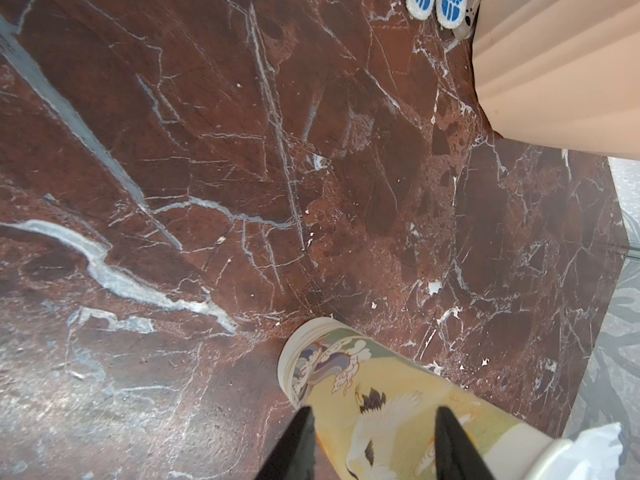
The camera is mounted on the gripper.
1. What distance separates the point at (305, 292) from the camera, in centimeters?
25.2cm.
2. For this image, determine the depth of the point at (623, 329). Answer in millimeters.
678mm.
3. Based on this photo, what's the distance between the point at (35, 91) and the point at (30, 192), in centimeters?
4.0cm.
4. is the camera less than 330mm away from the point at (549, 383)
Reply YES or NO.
NO.
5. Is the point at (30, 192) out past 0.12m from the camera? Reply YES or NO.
YES.
